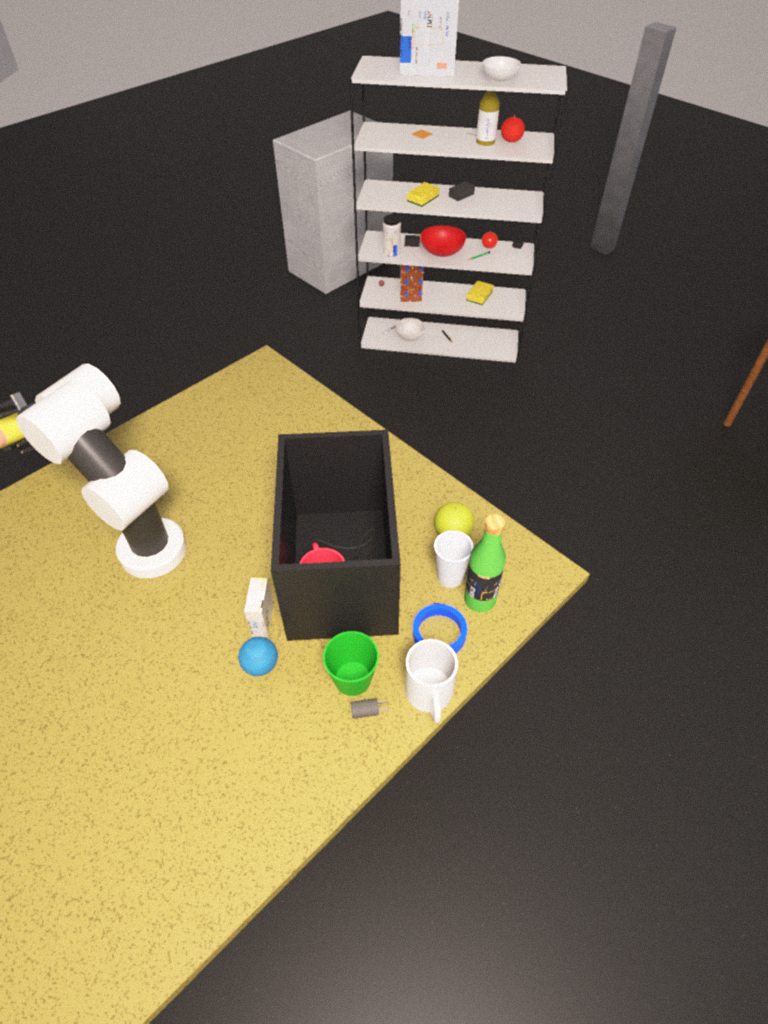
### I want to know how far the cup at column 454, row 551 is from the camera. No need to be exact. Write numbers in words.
One hundred twenty-seven centimetres.

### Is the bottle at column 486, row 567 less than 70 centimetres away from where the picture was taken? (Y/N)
N.

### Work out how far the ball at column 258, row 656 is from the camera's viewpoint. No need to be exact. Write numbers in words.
One hundred twelve centimetres.

